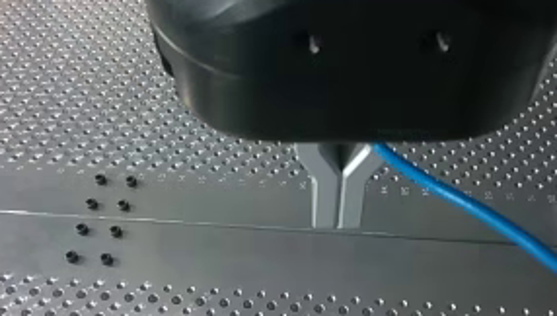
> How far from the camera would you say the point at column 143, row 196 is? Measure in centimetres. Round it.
57 cm
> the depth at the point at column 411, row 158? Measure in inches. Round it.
24 in
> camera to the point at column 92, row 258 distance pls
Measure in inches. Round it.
20 in
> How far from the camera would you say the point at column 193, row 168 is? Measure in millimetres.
595 mm
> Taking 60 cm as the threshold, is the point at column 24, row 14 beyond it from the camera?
yep
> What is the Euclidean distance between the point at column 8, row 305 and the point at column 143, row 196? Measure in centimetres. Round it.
15 cm
